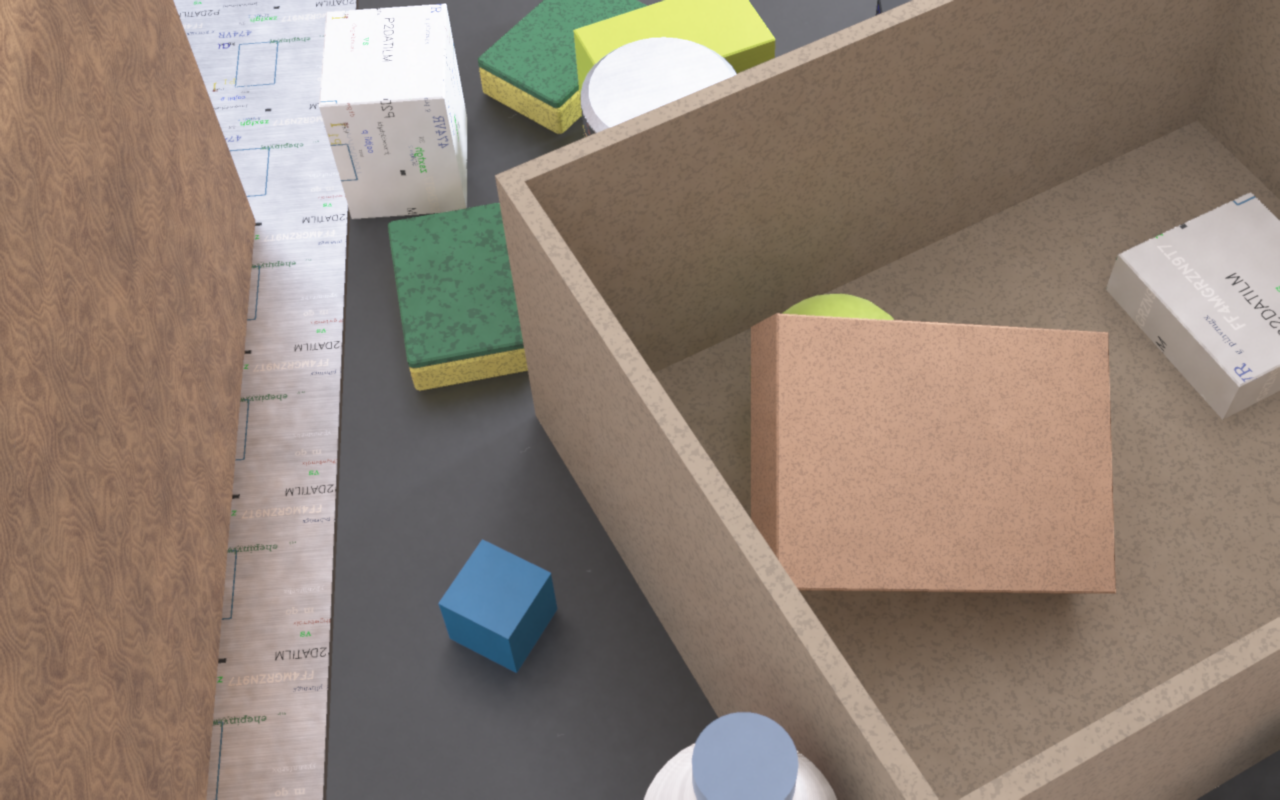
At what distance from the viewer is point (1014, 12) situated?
0.671 m

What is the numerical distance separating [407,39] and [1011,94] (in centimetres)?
29.5

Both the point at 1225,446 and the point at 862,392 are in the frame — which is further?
the point at 1225,446

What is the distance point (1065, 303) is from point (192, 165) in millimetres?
964

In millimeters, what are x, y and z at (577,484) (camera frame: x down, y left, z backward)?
(39, 29, -717)

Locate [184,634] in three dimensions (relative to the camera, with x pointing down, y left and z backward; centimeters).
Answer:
(20.0, 38.9, -131.6)

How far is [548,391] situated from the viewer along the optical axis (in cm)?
68.5

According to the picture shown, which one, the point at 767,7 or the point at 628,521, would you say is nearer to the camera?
the point at 628,521

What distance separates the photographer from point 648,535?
0.623m

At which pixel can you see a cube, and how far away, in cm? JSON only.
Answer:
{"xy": [499, 605], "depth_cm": 64.5}

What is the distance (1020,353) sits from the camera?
2.108ft

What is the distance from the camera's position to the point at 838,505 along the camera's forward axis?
2.017 ft

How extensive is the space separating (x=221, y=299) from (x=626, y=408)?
3.465ft

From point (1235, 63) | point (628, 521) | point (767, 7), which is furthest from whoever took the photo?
point (767, 7)

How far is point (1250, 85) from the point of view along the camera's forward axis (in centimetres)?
77.6

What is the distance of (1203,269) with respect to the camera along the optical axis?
2.406 feet

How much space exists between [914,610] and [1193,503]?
14.0 centimetres

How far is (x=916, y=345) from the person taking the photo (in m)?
0.631
